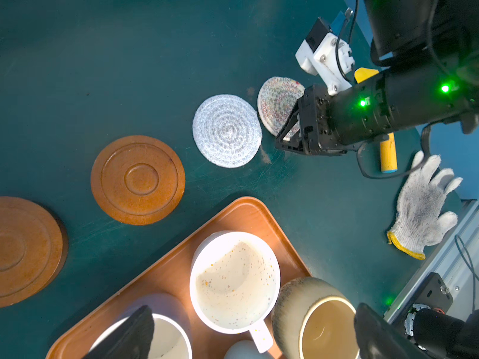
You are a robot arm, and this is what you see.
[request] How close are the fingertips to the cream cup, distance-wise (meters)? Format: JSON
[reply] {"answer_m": 0.194}
